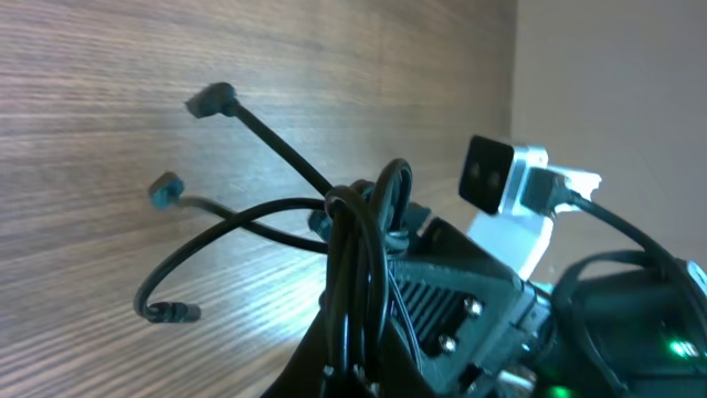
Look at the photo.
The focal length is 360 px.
Seen from the camera, the point at [643, 82] lies at a depth of 0.61 m.
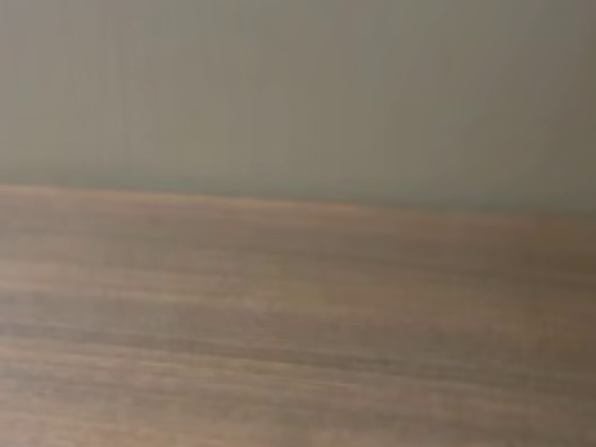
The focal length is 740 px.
Seen from the camera, the point at [364, 199] lies at a depth of 0.64 m.
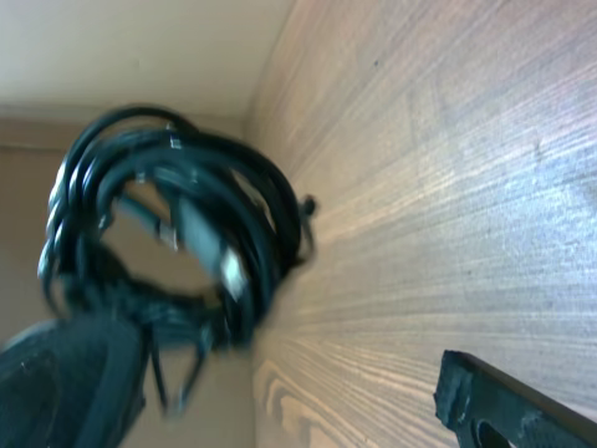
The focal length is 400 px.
Seen from the camera, the point at [26, 411] lies at a depth of 0.08 m.
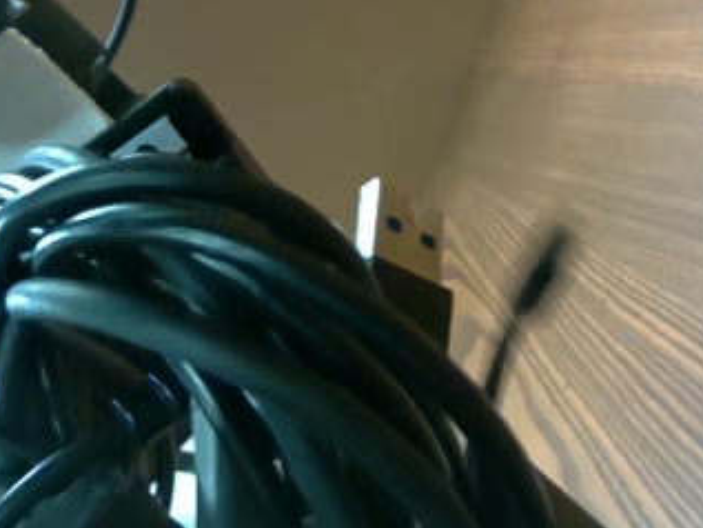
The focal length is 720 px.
Seen from the camera, the point at [524, 420] lies at a depth of 0.52 m.
